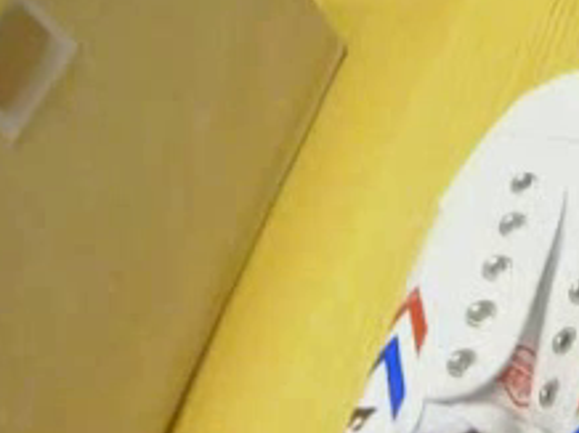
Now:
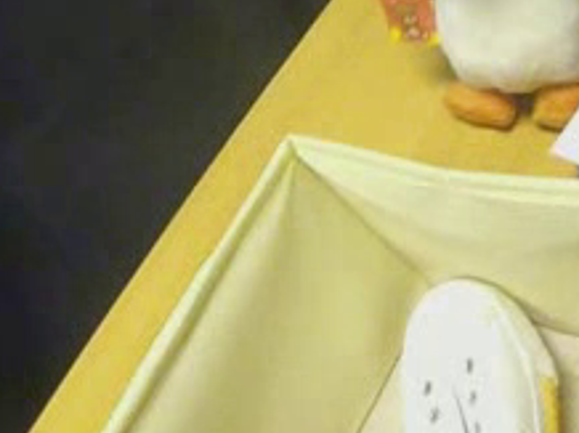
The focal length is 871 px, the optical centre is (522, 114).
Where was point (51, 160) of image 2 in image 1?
out of view
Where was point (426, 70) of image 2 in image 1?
out of view
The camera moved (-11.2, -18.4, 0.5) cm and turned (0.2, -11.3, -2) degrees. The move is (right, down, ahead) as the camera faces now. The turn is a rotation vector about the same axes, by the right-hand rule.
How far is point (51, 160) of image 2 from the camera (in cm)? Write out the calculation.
Match in image 1: out of view, so can't triangulate
Estimated depth ≈ 88.9 cm
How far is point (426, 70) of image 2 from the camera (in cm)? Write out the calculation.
Match in image 1: out of view, so can't triangulate
Estimated depth ≈ 64.5 cm
